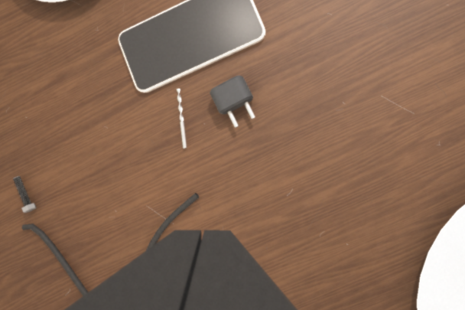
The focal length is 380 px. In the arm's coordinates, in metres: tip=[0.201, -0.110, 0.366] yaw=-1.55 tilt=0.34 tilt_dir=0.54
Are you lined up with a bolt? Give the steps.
Bolt: at (24, 195)
Going straight down, the gripper lands at: (272, 177)
Error right in the picture ~ -0.274 m
Error up in the picture ~ -0.023 m
Picture right, in the arm's axes = (cos(yaw), sin(yaw)) = (cos(-1.55), sin(-1.55)) = (0.021, -1.000)
Picture up, in the arm's axes = (-sin(yaw), cos(yaw)) = (1.000, 0.021)
Move = error right * picture right + error up * picture up = -0.274 * (0.021, -1.000) + (-0.023) * (1.000, 0.021) = (-0.029, 0.274) m
New position = tip + move = (0.201, -0.110) + (-0.029, 0.274) = (0.172, 0.164) m
Length of the move = sqrt((-0.029)**2 + 0.274**2) = 0.276 m
Lined up (within 0.02 m)? 0.276 >= 0.02, so no
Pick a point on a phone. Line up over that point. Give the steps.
Phone: at (191, 35)
Going straight down, the gripper lands at: (272, 177)
Error right in the picture ~ -0.084 m
Error up in the picture ~ 0.148 m
Picture right, in the arm's axes = (cos(yaw), sin(yaw)) = (cos(-1.55), sin(-1.55)) = (0.021, -1.000)
Picture up, in the arm's axes = (-sin(yaw), cos(yaw)) = (1.000, 0.021)
Move = error right * picture right + error up * picture up = -0.084 * (0.021, -1.000) + 0.148 * (1.000, 0.021) = (0.146, 0.087) m
New position = tip + move = (0.201, -0.110) + (0.146, 0.087) = (0.347, -0.023) m
Length of the move = sqrt(0.146**2 + 0.087**2) = 0.170 m
Lined up before the move (within 0.02 m)? 0.170 >= 0.02, so no
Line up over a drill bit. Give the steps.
Drill bit: at (181, 120)
Going straight down, the gripper lands at: (272, 177)
Error right in the picture ~ -0.095 m
Error up in the picture ~ 0.059 m
Picture right, in the arm's axes = (cos(yaw), sin(yaw)) = (cos(-1.55), sin(-1.55)) = (0.021, -1.000)
Picture up, in the arm's axes = (-sin(yaw), cos(yaw)) = (1.000, 0.021)
Move = error right * picture right + error up * picture up = -0.095 * (0.021, -1.000) + 0.059 * (1.000, 0.021) = (0.057, 0.096) m
New position = tip + move = (0.201, -0.110) + (0.057, 0.096) = (0.258, -0.014) m
Length of the move = sqrt(0.057**2 + 0.096**2) = 0.112 m
Lined up before the move (within 0.02 m)? 0.112 >= 0.02, so no
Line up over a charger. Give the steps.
Charger: at (232, 97)
Going straight down, the gripper lands at: (272, 177)
Error right in the picture ~ -0.036 m
Error up in the picture ~ 0.080 m
Picture right, in the arm's axes = (cos(yaw), sin(yaw)) = (cos(-1.55), sin(-1.55)) = (0.021, -1.000)
Picture up, in the arm's axes = (-sin(yaw), cos(yaw)) = (1.000, 0.021)
Move = error right * picture right + error up * picture up = -0.036 * (0.021, -1.000) + 0.080 * (1.000, 0.021) = (0.079, 0.038) m
New position = tip + move = (0.201, -0.110) + (0.079, 0.038) = (0.280, -0.072) m
Length of the move = sqrt(0.079**2 + 0.038**2) = 0.088 m
Lined up before the move (within 0.02 m)? 0.088 >= 0.02, so no
